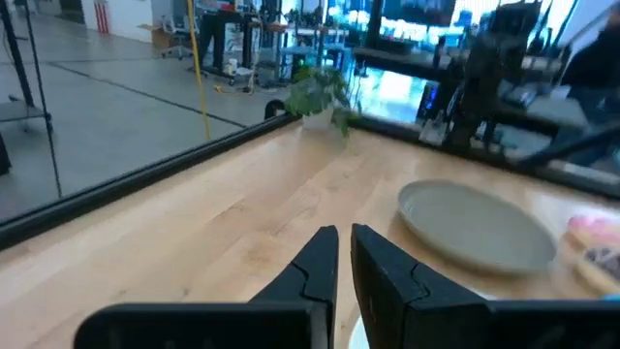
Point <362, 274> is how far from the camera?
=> Roughly 8.9 cm.
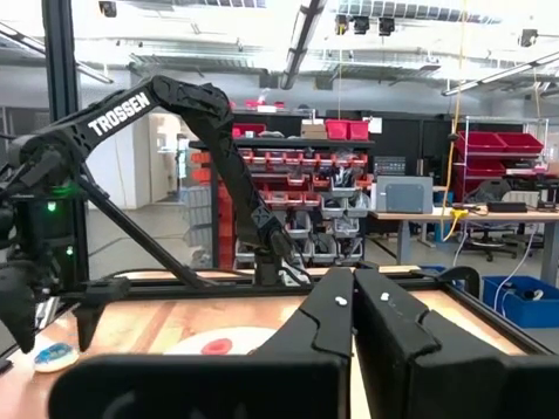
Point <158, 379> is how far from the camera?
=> Roughly 3.5 cm.
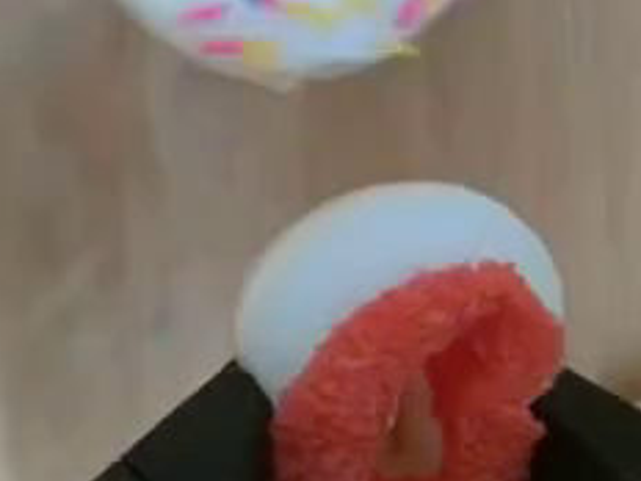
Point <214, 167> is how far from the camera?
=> Roughly 12.3 cm.
